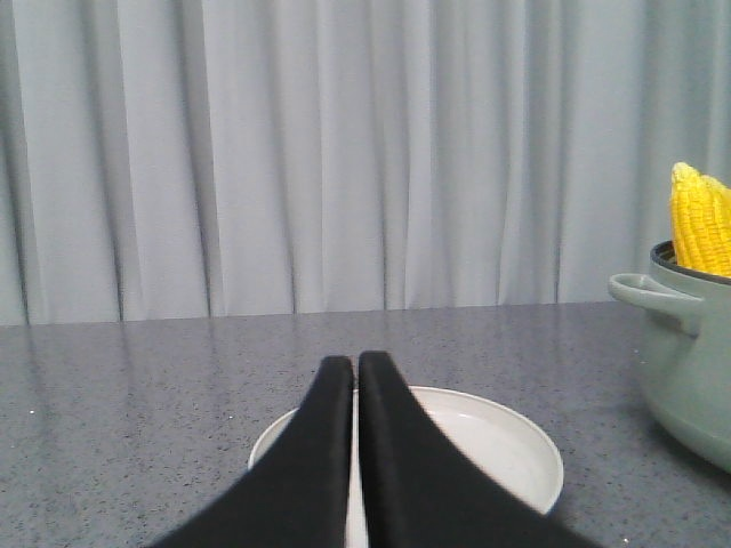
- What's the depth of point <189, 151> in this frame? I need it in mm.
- 768 millimeters.
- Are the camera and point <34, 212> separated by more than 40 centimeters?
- Yes.
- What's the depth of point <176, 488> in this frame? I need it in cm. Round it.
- 39 centimeters.
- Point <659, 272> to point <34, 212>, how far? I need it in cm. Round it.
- 75 centimeters.
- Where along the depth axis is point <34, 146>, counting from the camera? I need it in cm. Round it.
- 76 centimeters.
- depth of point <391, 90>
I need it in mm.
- 765 millimeters.
